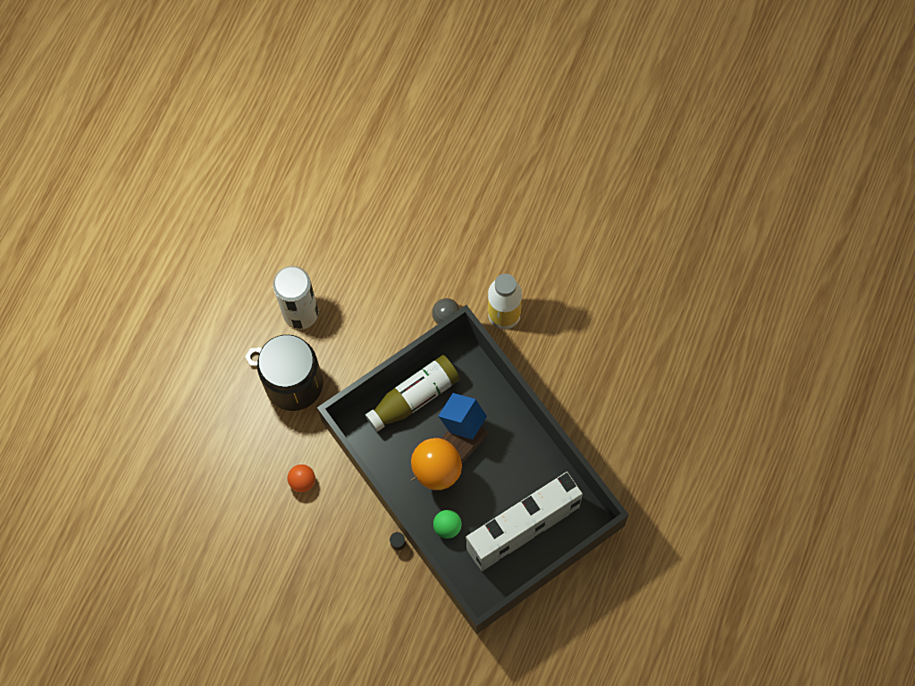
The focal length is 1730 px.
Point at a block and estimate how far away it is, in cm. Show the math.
Position in the image: (462, 415)
Edges: (445, 405), (480, 426)
Size in the image = √((480 − 445)² + (426 − 405)²) = 41 px
Physical size ≈ 5.8 cm
Distance = focal length × physical size ÷ size in the image = 1730 × 5.8 ÷ 41 = 244.7 cm
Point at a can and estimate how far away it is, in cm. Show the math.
Position in the image: (296, 297)
Edges: (279, 303), (313, 291)
Size in the image = √((313 − 279)² + (303 − 291)²) = 36 px
Physical size ≈ 5.0 cm
Distance = focal length × physical size ÷ size in the image = 1730 × 5.0 ÷ 36 = 240.3 cm
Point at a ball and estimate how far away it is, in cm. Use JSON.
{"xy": [447, 523], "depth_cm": 241.7}
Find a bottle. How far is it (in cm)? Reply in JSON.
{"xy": [504, 302], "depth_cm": 245.1}
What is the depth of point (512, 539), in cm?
235.9
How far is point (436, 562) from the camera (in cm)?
236.7
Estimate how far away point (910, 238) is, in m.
2.583
